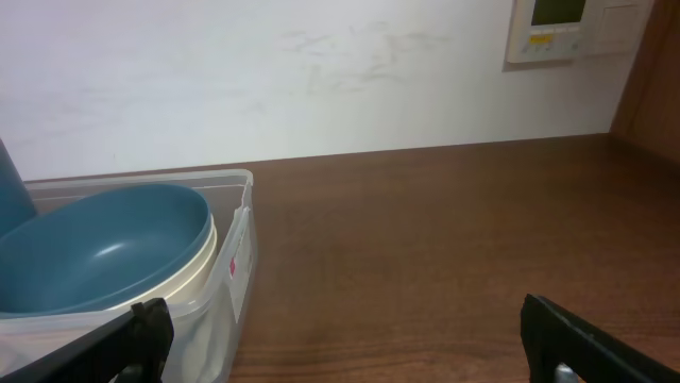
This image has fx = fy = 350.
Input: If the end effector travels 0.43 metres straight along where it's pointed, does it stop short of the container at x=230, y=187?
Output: no
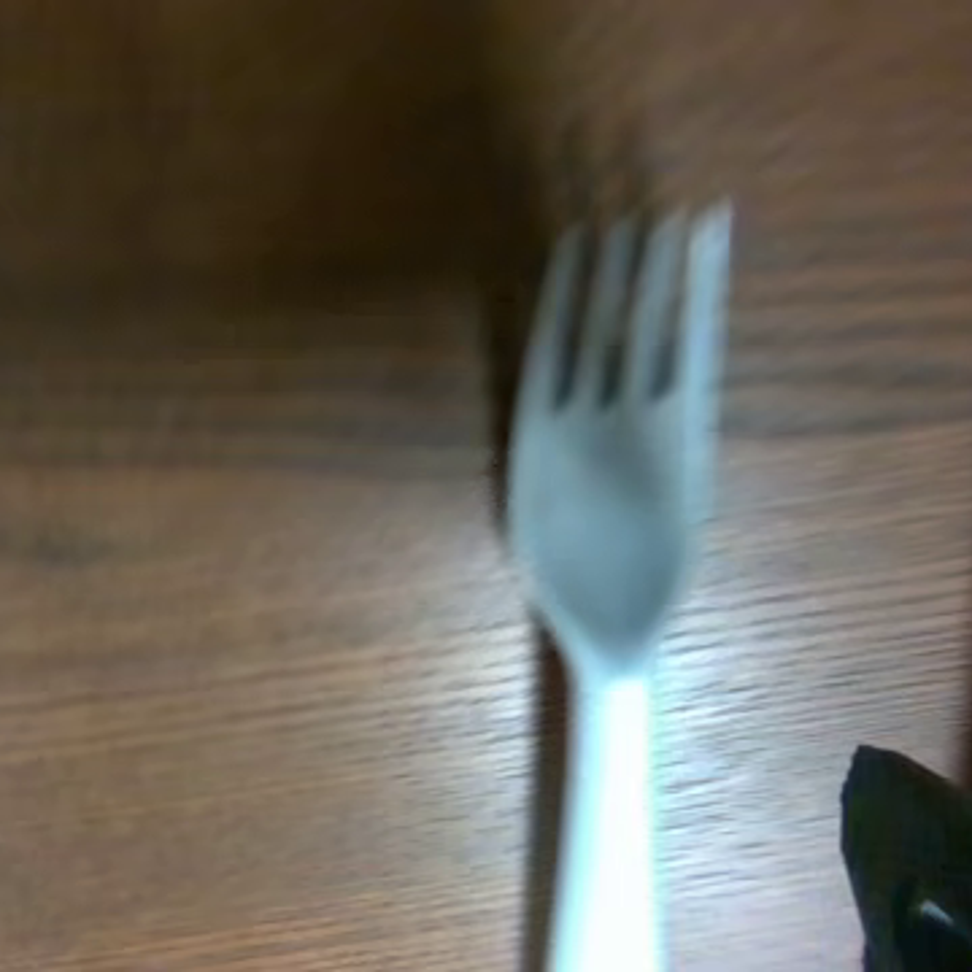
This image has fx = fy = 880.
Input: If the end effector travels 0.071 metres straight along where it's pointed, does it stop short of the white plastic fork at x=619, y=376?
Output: no
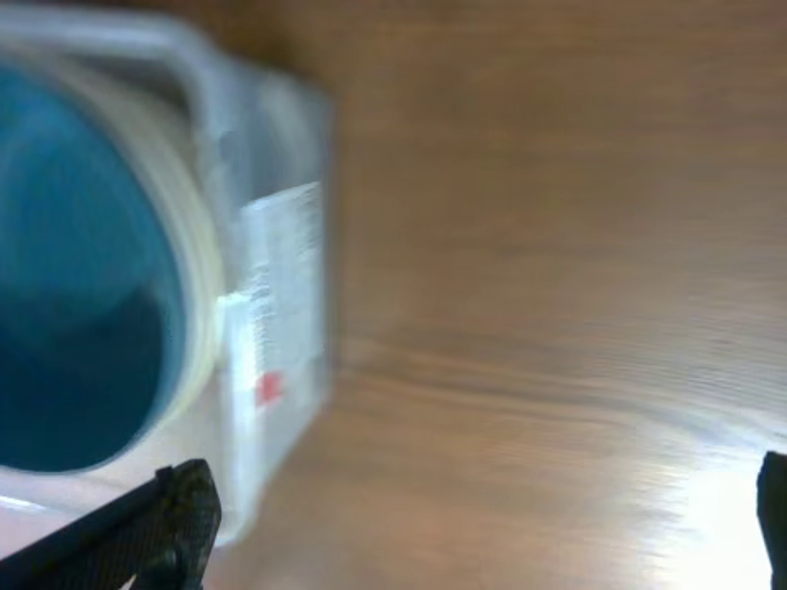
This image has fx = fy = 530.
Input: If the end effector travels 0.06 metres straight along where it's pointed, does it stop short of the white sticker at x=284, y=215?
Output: yes
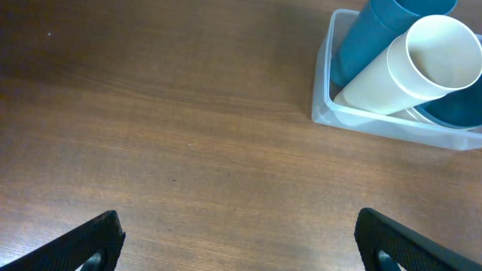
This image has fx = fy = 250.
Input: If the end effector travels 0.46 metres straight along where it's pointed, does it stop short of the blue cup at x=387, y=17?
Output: no
